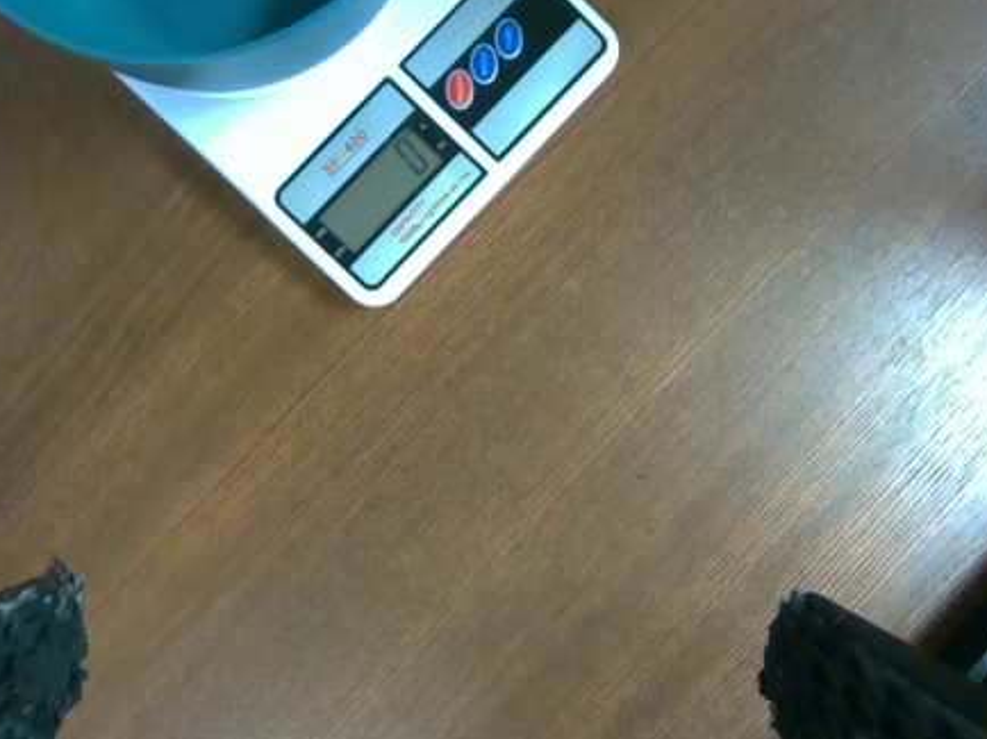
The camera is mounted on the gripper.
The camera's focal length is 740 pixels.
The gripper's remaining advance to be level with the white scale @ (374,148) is 0.23 metres.
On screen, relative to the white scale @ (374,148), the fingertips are lower.
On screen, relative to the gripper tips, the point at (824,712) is lower.
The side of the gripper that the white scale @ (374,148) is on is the left.
